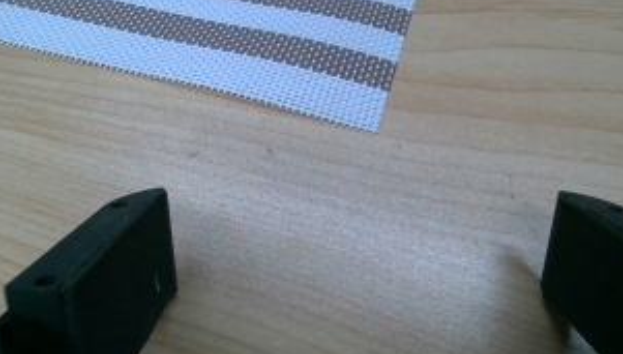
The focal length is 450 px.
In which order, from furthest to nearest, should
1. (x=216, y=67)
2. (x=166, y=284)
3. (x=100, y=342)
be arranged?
(x=216, y=67)
(x=166, y=284)
(x=100, y=342)

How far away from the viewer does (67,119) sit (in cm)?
12.5

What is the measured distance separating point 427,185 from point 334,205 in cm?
2.4

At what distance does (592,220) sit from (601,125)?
0.205 ft

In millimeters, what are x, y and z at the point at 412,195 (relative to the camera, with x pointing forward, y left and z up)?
(113, -25, -5)

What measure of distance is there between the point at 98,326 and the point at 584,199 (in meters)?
0.083

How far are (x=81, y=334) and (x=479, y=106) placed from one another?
110 mm

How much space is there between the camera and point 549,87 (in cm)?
12.9

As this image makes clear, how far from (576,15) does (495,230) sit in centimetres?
8.5

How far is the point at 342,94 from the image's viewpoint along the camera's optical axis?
128 millimetres

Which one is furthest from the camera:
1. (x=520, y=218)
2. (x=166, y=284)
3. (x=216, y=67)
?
(x=216, y=67)

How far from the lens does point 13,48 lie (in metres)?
0.138

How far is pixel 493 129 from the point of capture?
122 mm

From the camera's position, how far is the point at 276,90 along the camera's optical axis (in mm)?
129

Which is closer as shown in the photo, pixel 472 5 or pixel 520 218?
pixel 520 218

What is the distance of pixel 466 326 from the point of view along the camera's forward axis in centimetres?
9.7

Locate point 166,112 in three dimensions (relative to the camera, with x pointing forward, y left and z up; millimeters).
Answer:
(125, 40, 18)

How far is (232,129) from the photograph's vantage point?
0.123 m

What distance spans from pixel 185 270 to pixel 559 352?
0.084 meters

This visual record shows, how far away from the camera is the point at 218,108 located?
0.126 meters

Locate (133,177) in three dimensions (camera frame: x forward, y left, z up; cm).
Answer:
(11.6, 4.6, 0.0)

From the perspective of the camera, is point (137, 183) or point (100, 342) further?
point (137, 183)

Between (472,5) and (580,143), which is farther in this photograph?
(472,5)
